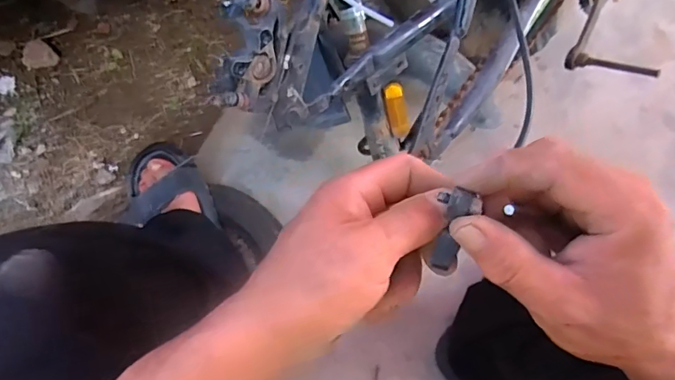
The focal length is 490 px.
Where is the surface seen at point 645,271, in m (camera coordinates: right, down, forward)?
(0.132, 0.035, 0.208)

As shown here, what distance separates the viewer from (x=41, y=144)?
2.967 ft

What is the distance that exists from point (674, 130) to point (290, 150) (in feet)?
2.275

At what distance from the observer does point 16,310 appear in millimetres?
280

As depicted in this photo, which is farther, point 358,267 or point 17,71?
point 17,71

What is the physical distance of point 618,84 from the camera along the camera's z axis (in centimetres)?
89.7

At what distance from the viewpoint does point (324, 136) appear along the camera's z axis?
0.846 metres

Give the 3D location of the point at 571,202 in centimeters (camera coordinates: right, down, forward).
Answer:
(10.2, 0.5, 21.3)

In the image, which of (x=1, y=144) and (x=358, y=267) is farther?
(x=1, y=144)

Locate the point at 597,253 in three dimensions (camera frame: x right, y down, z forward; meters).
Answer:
(0.116, 0.028, 0.216)

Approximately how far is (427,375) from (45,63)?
910 mm

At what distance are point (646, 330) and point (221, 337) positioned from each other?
19.2 cm

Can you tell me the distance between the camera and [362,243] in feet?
0.729

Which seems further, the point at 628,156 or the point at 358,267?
the point at 628,156

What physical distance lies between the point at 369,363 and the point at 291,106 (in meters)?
0.499

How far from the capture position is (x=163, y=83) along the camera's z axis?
0.947 meters

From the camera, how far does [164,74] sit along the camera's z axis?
951mm

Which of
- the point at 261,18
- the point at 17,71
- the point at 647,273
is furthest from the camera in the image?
the point at 17,71

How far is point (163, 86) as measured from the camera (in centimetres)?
94.4

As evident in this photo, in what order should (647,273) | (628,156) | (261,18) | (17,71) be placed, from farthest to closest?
(17,71) → (628,156) → (261,18) → (647,273)

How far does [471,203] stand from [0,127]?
3.235ft

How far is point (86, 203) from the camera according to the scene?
0.882 m

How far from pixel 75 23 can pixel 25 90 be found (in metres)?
0.161
